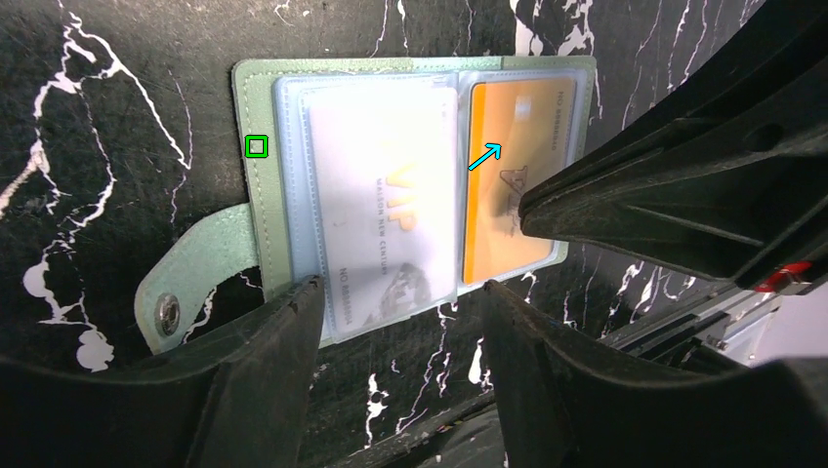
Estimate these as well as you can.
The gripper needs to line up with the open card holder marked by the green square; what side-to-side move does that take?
0.042 m left
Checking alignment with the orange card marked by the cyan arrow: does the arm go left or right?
right
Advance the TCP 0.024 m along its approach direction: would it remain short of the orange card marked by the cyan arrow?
yes
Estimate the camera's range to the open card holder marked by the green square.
about 0.124 m
